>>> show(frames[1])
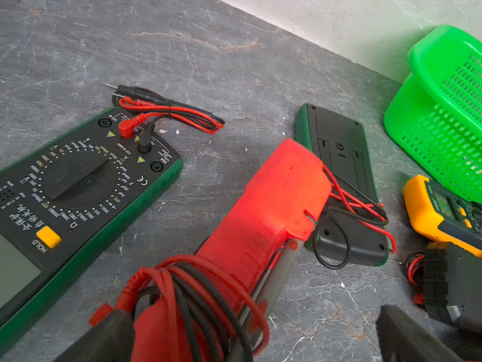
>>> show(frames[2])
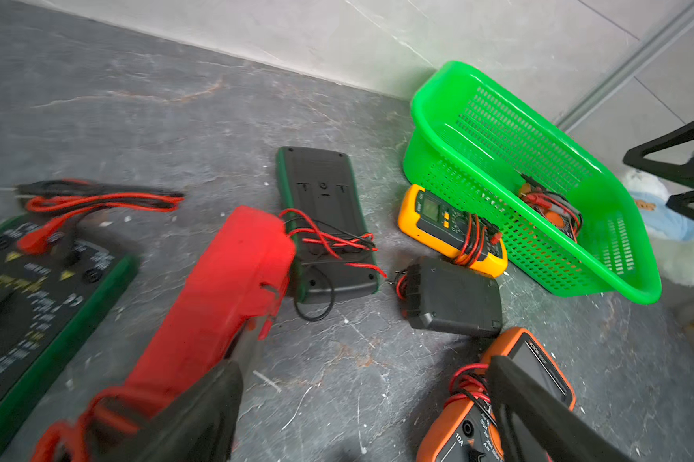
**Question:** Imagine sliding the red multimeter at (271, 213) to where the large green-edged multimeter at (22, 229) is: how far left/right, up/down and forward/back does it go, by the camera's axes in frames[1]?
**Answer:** Left 15.1 centimetres; down 0.9 centimetres; back 0.0 centimetres.

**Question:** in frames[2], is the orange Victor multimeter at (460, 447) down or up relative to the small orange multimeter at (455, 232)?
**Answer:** Down.

